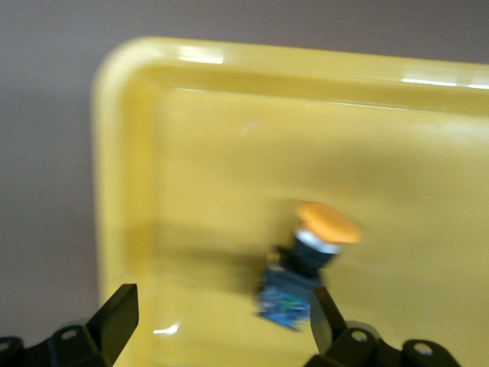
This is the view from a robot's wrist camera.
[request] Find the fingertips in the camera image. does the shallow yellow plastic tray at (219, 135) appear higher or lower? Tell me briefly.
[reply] The shallow yellow plastic tray at (219, 135) is higher in the camera image.
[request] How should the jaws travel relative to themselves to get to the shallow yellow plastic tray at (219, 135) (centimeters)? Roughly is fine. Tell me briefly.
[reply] 1cm to the left, 9cm up and 4cm forward in the hand's frame.
